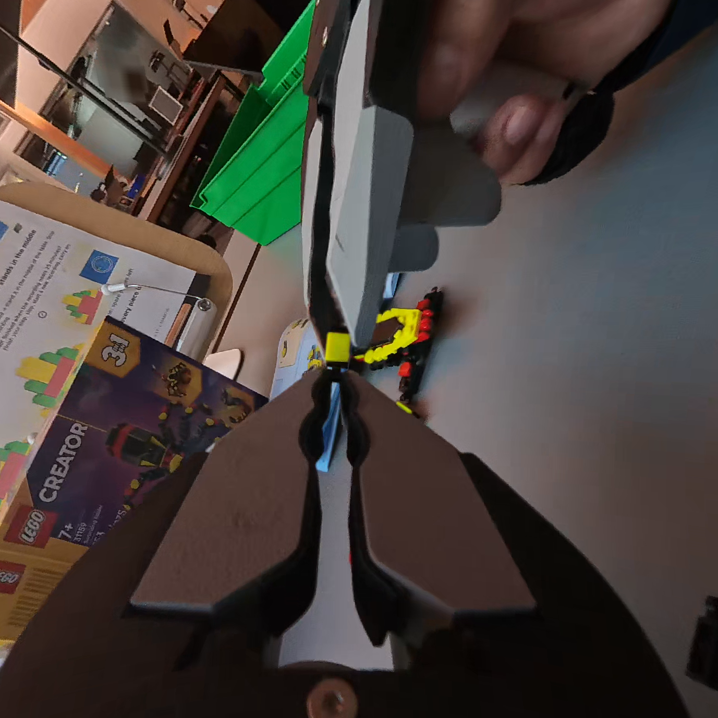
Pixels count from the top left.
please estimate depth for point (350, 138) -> I'd say 13.2 cm.
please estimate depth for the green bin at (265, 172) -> I'd say 45.7 cm.
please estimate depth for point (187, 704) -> I'd say 4.4 cm.
